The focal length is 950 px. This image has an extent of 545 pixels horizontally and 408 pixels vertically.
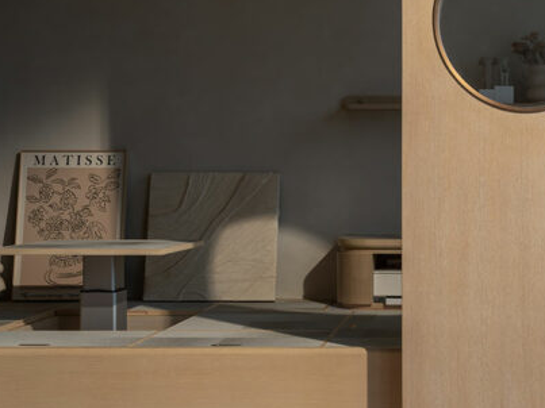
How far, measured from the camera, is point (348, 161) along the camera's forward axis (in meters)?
4.81

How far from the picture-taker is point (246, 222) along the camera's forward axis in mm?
4807

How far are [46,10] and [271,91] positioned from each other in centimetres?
125

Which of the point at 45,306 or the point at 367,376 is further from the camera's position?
the point at 45,306

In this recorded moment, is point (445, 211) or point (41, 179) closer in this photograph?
point (445, 211)

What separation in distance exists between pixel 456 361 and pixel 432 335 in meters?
0.10

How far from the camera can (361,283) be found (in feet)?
14.5

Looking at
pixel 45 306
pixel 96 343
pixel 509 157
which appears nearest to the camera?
pixel 509 157

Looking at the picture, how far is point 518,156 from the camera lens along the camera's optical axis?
270 cm

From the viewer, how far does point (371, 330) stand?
3.44 m

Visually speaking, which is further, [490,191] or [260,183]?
[260,183]

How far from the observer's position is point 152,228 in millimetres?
4842

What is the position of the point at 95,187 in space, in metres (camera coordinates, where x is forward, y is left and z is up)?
(4.96, 0.90, 0.09)

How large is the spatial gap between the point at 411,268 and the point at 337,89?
2189 mm

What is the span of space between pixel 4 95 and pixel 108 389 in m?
2.54

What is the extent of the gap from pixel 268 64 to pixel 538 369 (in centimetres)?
257

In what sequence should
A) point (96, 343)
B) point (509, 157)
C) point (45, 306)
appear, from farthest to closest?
point (45, 306) → point (96, 343) → point (509, 157)

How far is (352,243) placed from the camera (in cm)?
444

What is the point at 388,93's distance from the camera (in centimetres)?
477

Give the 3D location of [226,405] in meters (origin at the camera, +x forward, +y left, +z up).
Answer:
(2.95, 0.14, -0.62)

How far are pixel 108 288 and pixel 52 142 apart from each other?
1451 millimetres

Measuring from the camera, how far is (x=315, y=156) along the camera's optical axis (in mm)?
4832

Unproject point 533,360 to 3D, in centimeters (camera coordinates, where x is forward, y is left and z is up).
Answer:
(270, -76, -45)
